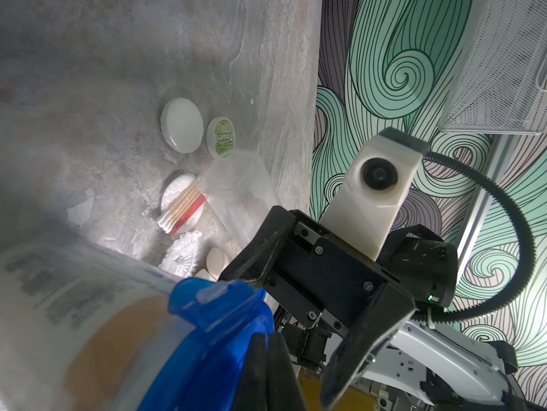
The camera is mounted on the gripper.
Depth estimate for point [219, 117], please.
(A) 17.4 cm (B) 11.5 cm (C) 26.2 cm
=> C
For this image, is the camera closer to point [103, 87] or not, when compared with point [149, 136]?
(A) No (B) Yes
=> B
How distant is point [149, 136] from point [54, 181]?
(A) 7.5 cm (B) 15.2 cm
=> A
